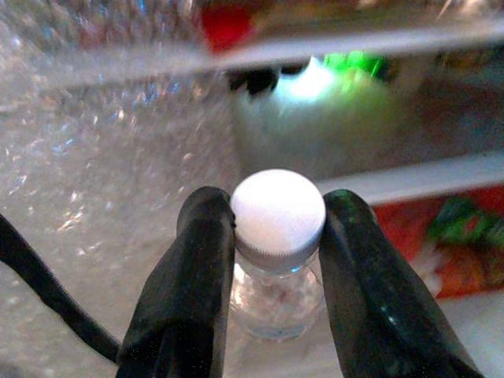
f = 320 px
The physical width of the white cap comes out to 25 millimetres.
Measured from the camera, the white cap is 92 millimetres away.
